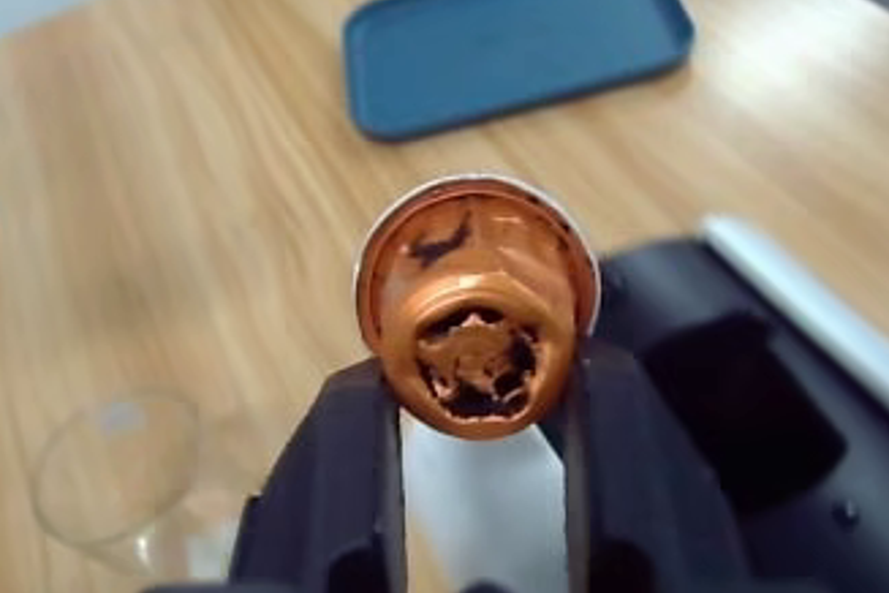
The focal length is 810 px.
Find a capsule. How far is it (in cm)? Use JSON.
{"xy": [477, 303], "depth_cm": 10.4}
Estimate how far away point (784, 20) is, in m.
0.55
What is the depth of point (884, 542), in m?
0.12
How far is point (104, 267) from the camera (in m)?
0.53
